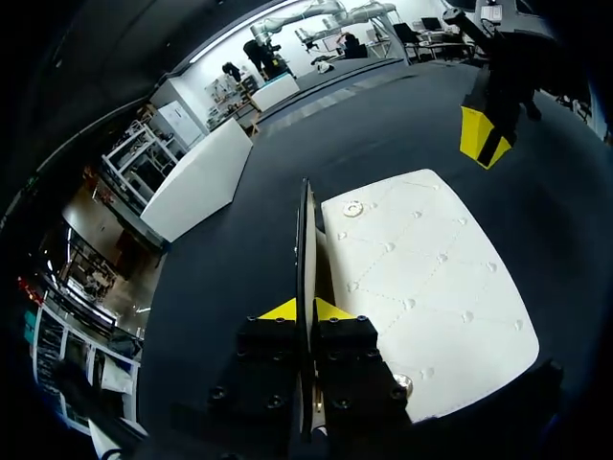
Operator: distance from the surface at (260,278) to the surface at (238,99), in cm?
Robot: 569.0 cm
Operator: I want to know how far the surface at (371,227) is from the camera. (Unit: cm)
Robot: 15.8 cm
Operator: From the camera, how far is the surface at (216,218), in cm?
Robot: 47.2 cm
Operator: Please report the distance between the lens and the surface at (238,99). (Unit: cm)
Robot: 439.7 cm
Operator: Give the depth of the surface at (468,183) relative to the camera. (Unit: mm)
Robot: 196 mm
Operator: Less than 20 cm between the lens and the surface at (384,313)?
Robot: yes
